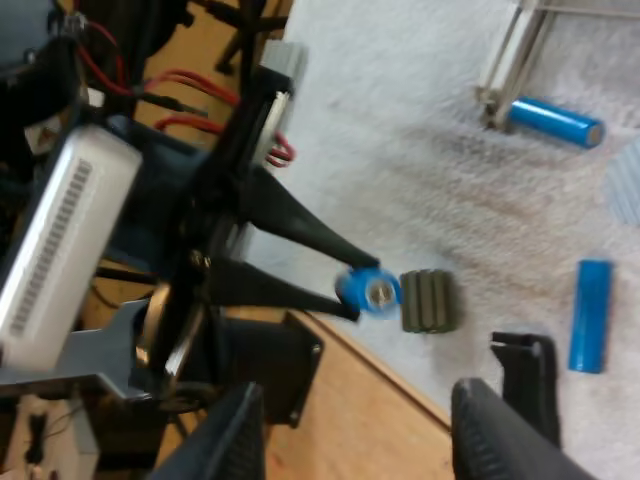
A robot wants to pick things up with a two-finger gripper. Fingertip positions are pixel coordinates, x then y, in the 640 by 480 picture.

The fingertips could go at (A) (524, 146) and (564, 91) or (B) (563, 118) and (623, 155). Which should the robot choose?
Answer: A

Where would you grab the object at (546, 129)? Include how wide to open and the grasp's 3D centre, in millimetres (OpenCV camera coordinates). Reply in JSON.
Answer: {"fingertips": [[542, 151], [572, 94]], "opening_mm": 40, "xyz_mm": [150, -83, 400]}

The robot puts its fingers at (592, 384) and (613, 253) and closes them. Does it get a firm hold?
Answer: Yes

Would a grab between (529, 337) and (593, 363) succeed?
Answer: No

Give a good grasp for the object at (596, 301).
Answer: [[565, 315], [629, 320]]

